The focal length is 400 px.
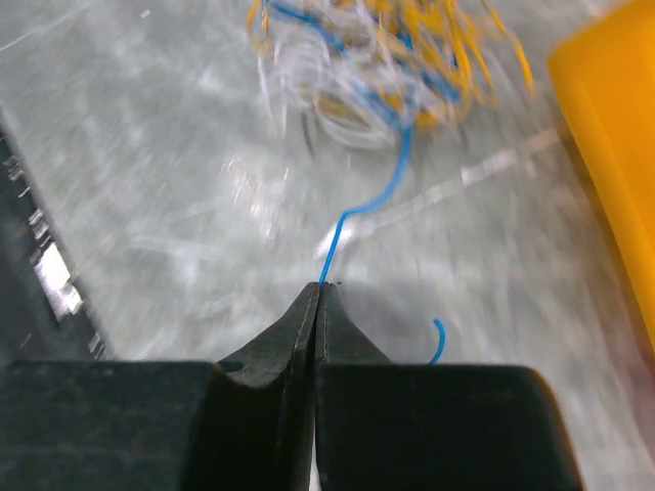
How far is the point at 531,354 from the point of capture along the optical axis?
0.160 meters

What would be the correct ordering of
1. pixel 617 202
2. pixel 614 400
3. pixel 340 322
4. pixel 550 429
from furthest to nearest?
pixel 614 400, pixel 617 202, pixel 340 322, pixel 550 429

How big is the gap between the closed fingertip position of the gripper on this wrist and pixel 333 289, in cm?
1.4

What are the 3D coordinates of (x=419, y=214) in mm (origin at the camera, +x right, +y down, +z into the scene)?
(34, -12, 162)

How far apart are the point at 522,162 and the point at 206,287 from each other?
14.0 centimetres

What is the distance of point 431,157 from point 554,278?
0.068 m

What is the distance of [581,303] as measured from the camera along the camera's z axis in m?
0.157

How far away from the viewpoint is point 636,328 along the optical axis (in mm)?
156

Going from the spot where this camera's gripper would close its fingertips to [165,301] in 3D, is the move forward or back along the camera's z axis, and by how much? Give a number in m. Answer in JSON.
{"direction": "forward", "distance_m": 0.025}

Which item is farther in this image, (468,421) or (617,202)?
(617,202)

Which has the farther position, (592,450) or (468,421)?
(592,450)

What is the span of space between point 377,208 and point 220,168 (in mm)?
68

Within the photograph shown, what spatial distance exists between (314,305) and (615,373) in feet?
0.417

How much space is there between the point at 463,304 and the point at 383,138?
7.4cm

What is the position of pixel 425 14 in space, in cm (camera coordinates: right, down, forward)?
(3.5, -8.9, 15.5)

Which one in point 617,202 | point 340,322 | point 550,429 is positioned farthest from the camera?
point 617,202

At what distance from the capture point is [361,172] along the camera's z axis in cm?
16.4

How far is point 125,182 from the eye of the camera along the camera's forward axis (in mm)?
174

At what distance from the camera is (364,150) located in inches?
6.44

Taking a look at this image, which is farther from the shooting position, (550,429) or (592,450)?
(592,450)

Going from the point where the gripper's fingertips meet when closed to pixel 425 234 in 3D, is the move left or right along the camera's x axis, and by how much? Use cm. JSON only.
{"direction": "right", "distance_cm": 4.2}

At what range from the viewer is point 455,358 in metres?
0.163

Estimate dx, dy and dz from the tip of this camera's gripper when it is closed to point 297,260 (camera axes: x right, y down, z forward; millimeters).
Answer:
(-10, -11, 19)

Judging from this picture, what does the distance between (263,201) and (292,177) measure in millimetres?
16

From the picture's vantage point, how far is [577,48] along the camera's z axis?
12.1 centimetres

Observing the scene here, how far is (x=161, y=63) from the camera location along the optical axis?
6.73 inches

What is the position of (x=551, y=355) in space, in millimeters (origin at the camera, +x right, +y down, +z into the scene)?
(86, 45, 159)
